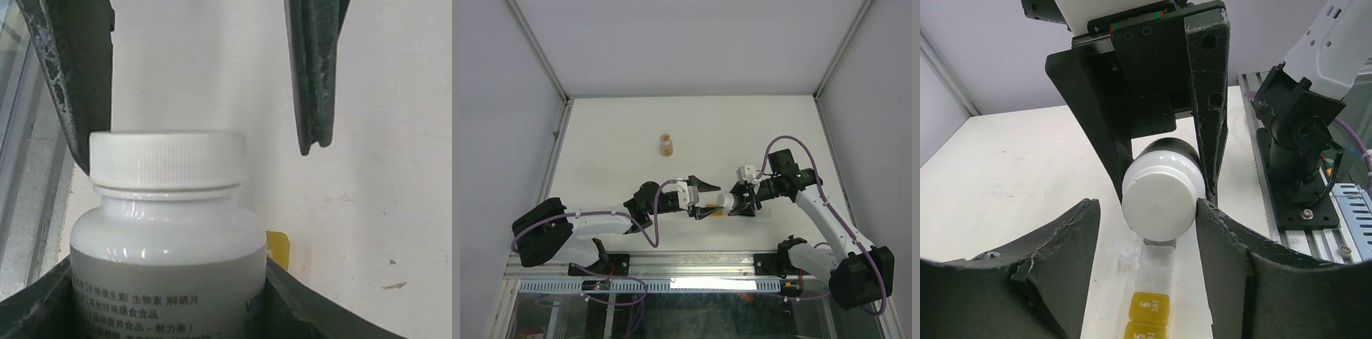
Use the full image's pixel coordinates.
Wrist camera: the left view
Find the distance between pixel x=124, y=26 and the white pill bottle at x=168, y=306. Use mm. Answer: 338 mm
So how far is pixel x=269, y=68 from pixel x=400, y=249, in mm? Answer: 171 mm
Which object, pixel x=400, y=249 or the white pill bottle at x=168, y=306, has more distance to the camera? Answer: pixel x=400, y=249
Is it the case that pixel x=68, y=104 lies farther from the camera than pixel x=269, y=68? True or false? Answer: false
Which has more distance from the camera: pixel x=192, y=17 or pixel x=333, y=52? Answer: pixel x=192, y=17
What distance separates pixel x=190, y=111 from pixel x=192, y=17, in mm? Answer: 93 mm
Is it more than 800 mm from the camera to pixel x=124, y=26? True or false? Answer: false
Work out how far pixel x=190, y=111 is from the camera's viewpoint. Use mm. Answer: 352 mm
